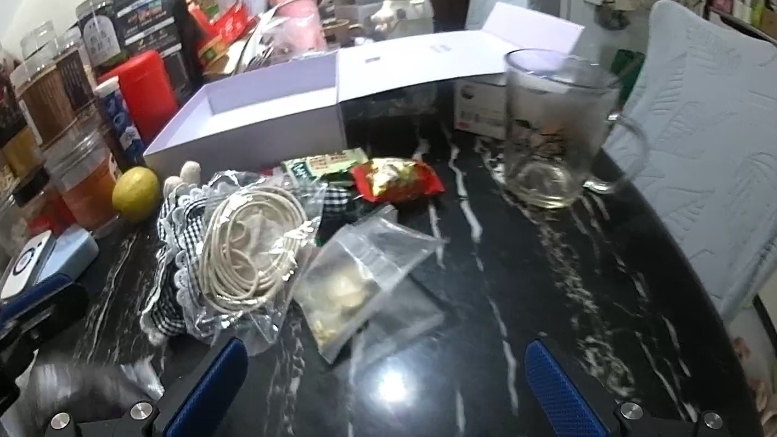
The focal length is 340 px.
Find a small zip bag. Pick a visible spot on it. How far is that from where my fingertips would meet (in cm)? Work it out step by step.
Where the fingertips would meet: at (389, 330), depth ≈ 12.9 cm
Small zip bag: at (360, 280), depth ≈ 18.5 cm
Ahead = object depth − fingertip depth = 18.5 − 12.9 = 5.6 cm
Right of the fingertips ≈ -1.5 cm
Down from the fingertips ≈ -1.3 cm
Distance = √(ahead² + right² + down²) = √(5.6² + (-1.5)² + (-1.3)²) = 5.9 cm
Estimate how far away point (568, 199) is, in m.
0.239
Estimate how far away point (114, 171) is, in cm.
28.3
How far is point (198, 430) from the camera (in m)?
0.069
